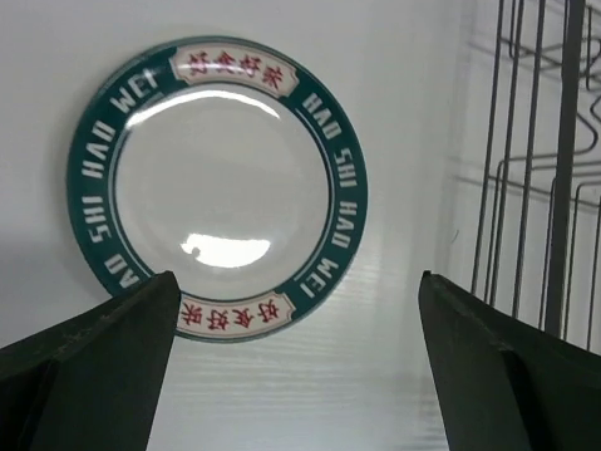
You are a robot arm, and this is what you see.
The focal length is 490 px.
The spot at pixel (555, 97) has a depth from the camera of 16 in.
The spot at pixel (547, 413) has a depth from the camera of 3 in.
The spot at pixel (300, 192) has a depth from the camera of 13 in.
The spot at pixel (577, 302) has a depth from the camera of 16 in.
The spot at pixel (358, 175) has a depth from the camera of 13 in.
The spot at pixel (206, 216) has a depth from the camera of 12 in.
